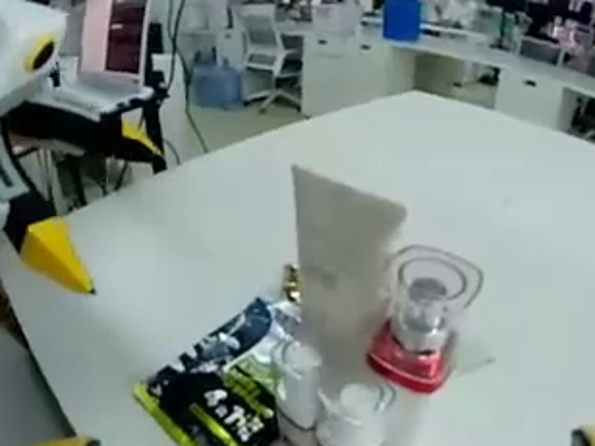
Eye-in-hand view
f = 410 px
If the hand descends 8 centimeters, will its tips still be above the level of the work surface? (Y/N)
Y
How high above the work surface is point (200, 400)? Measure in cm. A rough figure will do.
It's 0 centimeters up.
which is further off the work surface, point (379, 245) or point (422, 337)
It's point (379, 245).
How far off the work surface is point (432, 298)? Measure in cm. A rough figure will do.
Its height is 16 centimeters.
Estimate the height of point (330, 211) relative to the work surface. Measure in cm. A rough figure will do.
It's 17 centimeters up.
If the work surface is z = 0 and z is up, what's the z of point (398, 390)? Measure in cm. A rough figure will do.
It's 11 centimeters up.
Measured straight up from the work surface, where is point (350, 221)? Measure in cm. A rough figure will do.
Its height is 17 centimeters.
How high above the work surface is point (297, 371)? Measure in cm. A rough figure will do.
It's 11 centimeters up.
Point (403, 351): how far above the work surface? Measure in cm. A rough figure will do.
It's 13 centimeters up.
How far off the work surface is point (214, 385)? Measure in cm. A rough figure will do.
It's 0 centimeters up.
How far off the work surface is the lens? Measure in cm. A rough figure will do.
It's 26 centimeters up.
